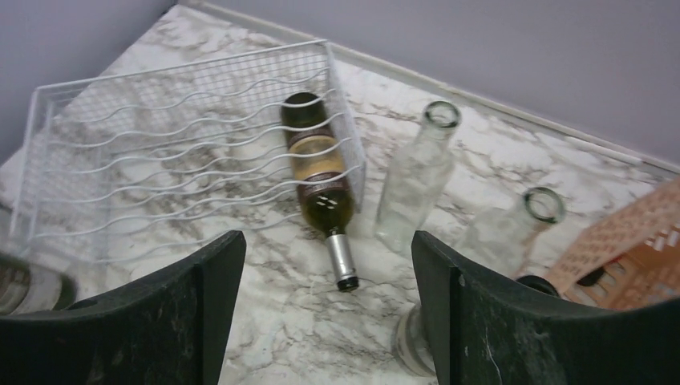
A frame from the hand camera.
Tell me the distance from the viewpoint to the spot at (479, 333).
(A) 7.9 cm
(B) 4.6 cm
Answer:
A
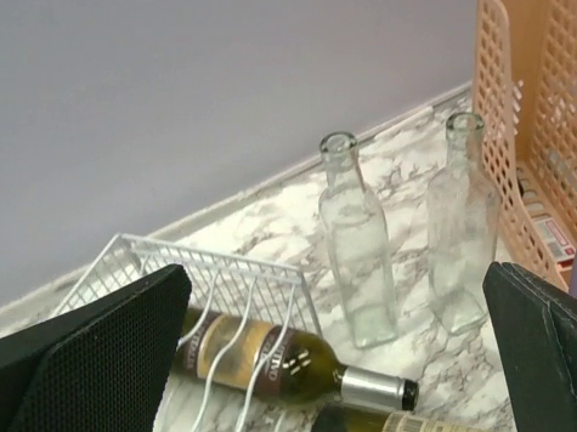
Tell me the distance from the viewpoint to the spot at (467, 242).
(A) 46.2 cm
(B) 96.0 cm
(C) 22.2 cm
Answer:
A
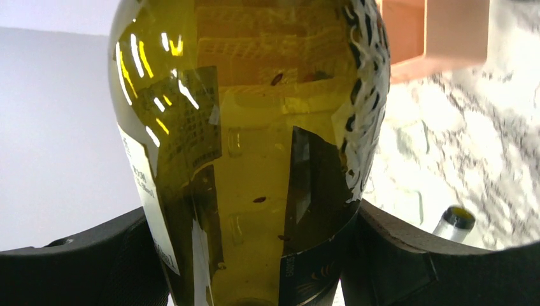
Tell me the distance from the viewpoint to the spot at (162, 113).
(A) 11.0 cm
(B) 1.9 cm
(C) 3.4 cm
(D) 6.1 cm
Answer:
D
